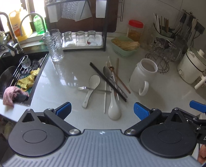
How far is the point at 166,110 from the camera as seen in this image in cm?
33.2

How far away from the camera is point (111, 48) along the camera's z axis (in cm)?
54.5

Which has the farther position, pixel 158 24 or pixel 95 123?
pixel 158 24

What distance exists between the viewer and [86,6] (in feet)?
1.094

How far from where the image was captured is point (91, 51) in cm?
51.4

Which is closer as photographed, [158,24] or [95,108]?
[95,108]

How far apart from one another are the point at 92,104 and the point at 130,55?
343 mm

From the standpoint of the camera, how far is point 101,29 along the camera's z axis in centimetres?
49.5

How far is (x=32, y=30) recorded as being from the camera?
1.957 ft

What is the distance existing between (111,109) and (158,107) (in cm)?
19.8

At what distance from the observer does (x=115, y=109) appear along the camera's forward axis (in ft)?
1.044

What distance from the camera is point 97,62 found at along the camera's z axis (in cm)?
46.7

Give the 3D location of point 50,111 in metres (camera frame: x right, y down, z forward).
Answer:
(-0.053, 0.032, 0.085)

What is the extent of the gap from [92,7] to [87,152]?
0.473 meters

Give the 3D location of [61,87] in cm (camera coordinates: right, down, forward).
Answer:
(-17.1, 2.8, 37.1)

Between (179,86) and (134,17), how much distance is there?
0.490m

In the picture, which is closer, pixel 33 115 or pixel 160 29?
pixel 33 115

